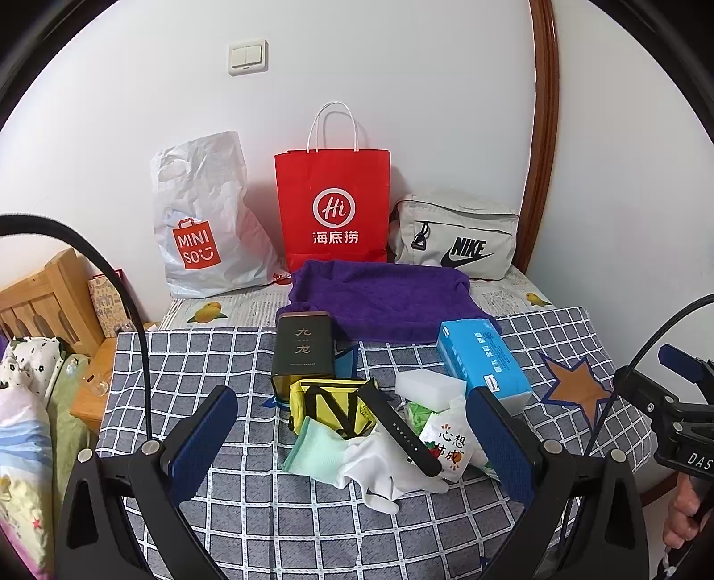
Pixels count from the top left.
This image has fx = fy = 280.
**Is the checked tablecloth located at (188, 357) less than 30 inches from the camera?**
yes

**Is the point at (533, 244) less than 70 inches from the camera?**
yes

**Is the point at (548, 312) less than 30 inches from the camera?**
yes

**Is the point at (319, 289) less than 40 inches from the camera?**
yes

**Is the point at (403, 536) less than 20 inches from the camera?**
yes

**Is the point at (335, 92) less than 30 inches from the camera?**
yes

